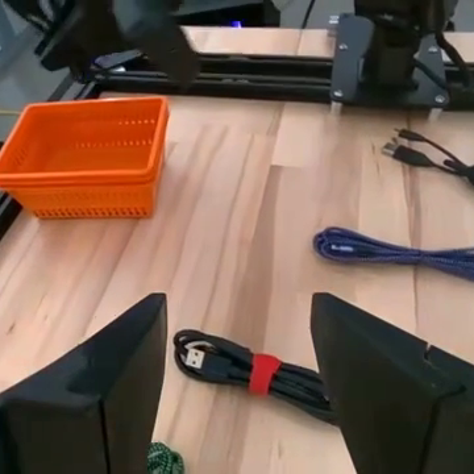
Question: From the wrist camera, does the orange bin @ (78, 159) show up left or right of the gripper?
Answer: left

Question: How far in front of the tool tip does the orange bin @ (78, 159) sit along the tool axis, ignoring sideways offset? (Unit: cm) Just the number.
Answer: 37.8

